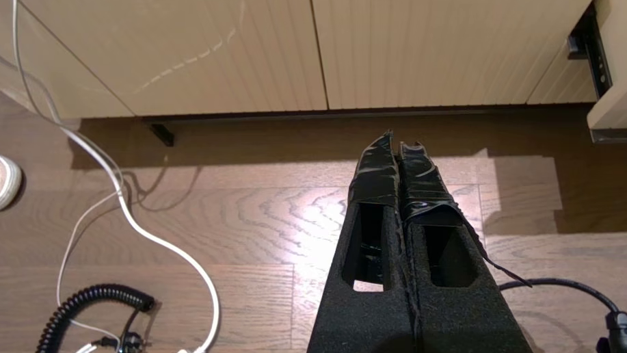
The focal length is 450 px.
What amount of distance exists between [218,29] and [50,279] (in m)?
0.569

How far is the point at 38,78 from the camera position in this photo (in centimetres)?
63.3

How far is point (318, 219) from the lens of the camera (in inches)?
30.60

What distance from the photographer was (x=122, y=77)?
0.623 metres

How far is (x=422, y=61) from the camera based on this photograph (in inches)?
22.56

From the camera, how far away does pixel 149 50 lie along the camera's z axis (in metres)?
0.564

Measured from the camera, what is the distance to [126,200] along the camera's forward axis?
836 mm

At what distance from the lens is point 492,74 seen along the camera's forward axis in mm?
596

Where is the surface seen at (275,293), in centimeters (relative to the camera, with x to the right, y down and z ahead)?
(-6.0, 19.5, 74.8)

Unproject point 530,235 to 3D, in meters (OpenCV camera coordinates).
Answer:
(0.364, 0.099, 0.716)

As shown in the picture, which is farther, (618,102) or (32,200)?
(32,200)

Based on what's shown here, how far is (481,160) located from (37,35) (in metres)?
0.672

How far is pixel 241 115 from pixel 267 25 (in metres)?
0.277

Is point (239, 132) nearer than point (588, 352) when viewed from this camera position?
No

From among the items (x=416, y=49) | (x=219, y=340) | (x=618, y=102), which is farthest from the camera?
(x=219, y=340)

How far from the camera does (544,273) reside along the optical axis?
2.270 ft

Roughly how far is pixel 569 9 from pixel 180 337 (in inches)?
28.73

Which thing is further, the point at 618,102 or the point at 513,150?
the point at 513,150

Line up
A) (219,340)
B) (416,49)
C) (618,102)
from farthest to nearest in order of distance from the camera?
1. (219,340)
2. (416,49)
3. (618,102)

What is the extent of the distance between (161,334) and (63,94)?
1.323 ft

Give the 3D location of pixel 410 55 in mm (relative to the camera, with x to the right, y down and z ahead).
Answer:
(125, -155, 561)

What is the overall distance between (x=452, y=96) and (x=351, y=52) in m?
0.189

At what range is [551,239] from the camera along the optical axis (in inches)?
27.88
